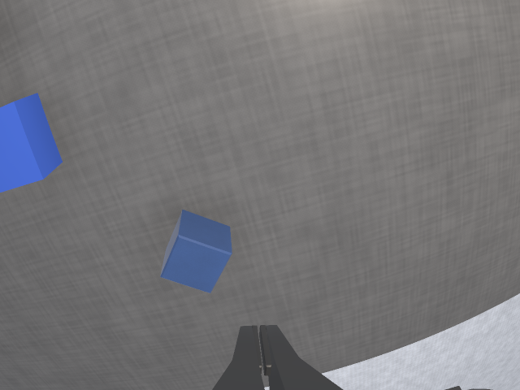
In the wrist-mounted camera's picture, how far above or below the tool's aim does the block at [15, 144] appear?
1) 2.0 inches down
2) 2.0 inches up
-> 2
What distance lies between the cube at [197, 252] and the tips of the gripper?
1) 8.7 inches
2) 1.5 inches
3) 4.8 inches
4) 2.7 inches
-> 3
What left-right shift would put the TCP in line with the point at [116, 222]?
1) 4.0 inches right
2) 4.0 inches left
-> 2
